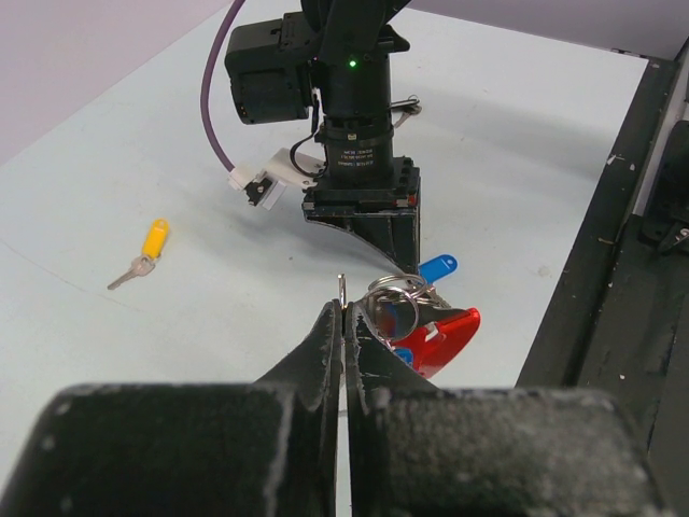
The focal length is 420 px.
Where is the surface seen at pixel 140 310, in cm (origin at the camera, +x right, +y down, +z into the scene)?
(-21.0, 5.0, 42.2)

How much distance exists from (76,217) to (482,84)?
55.7 centimetres

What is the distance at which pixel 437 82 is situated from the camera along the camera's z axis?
0.596 metres

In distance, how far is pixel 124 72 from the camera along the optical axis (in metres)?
0.660

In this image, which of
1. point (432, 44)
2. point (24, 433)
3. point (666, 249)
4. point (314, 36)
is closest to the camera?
point (314, 36)

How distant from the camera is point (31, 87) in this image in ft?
1.845

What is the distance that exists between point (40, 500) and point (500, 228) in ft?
1.510

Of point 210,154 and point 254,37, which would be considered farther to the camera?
point 210,154

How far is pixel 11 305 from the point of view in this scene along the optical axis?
17.20 inches

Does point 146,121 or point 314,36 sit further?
point 146,121

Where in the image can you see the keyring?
(390, 303)

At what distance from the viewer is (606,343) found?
14.49 inches

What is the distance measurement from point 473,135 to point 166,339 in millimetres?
427

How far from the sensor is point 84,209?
0.507m

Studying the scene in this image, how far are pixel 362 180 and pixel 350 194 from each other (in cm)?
1.5

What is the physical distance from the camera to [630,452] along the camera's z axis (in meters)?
0.032

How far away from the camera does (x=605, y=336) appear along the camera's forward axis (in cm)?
37.1

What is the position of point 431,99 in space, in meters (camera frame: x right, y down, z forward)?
(0.114, -0.222, 0.575)
